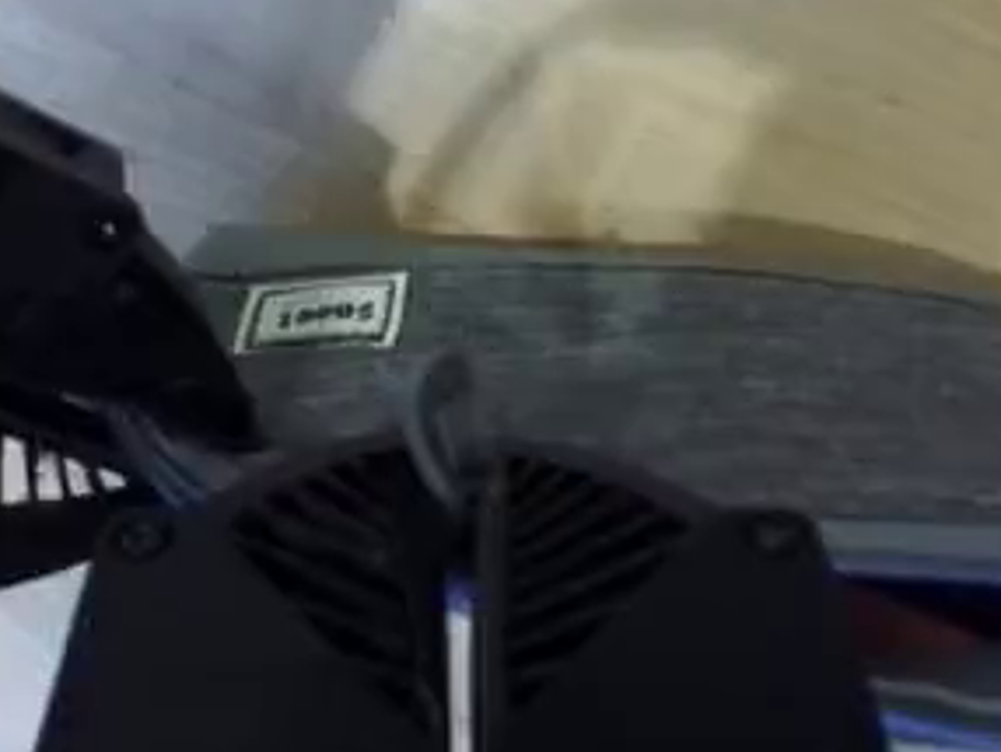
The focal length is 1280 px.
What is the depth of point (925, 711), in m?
0.232
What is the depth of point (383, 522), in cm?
16.0
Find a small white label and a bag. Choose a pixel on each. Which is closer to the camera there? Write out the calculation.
Small white label: pixel (302, 313), depth ≈ 26.6 cm
Bag: pixel (845, 382), depth ≈ 23.7 cm
Compare the depths: 23.7 < 26.6
Closer: bag
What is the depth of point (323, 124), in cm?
31.4
